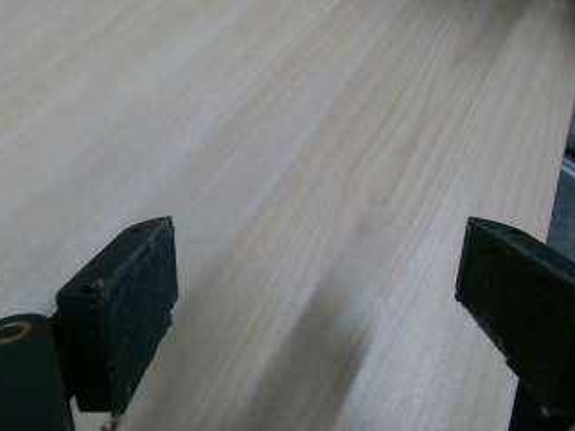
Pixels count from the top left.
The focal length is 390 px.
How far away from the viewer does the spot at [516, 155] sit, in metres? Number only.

0.186

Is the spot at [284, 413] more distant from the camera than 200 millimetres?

nope

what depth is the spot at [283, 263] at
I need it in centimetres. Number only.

13.2

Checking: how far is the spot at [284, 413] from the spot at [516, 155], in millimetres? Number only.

158

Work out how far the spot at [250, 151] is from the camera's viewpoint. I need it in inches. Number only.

5.9

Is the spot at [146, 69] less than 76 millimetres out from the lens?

nope

